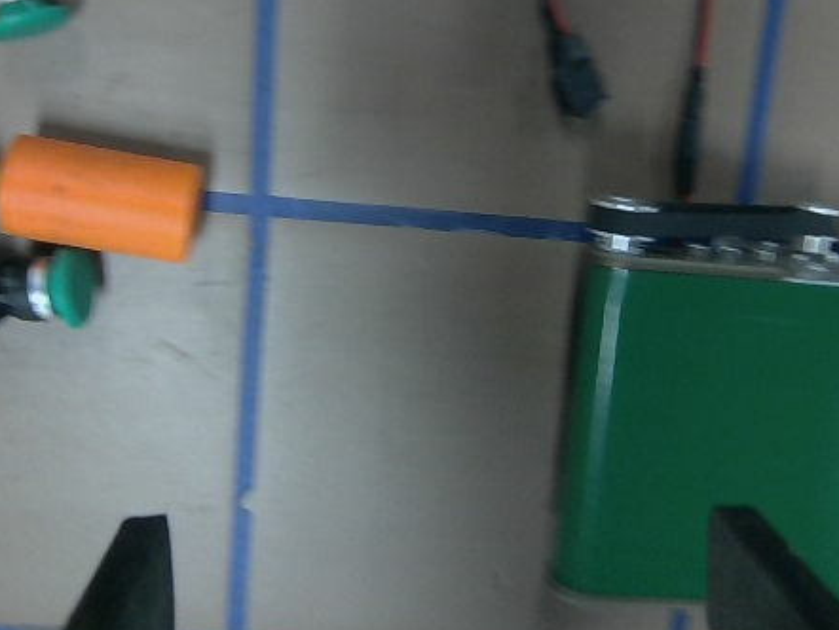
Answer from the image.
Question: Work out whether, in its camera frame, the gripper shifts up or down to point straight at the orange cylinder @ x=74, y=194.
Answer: up

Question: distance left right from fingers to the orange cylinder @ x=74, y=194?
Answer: left 13.8 centimetres

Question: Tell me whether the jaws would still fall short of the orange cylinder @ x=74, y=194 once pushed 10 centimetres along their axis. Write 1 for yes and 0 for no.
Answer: 1

